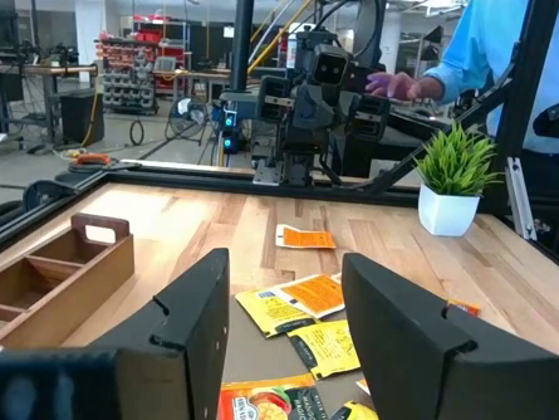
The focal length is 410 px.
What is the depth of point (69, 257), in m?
0.432
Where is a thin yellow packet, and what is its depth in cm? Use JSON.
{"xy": [322, 343], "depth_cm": 33.9}
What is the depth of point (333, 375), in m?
0.311
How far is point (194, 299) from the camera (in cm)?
7.6
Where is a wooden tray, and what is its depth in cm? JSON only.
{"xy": [20, 312], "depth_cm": 30.3}
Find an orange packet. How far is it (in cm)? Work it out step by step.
Position in the image: (294, 238)
Edges: (277, 235), (333, 240)
Size in the image = √((333 - 277)² + (240 - 235)²) = 56 px
Real size ≈ 7.6 cm
Distance from the camera = focal length · real size / size in the image = 410 · 7.6 / 56 = 55.6 cm
